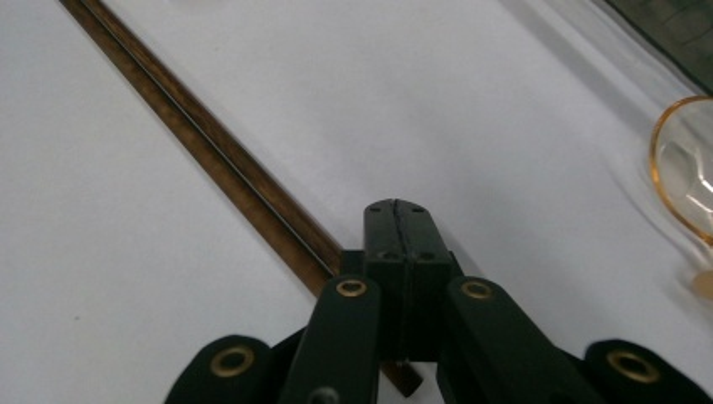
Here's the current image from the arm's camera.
The scene depth at the point at [24, 310] is 10.9 centimetres.
The depth of the point at [132, 32] is 14.2 centimetres.
Measured in 3D, the distance from the point at [327, 74] to the point at [586, 113] is 9.2 centimetres.
The point at [431, 209] appears at a camera distance of 11.7 centimetres.
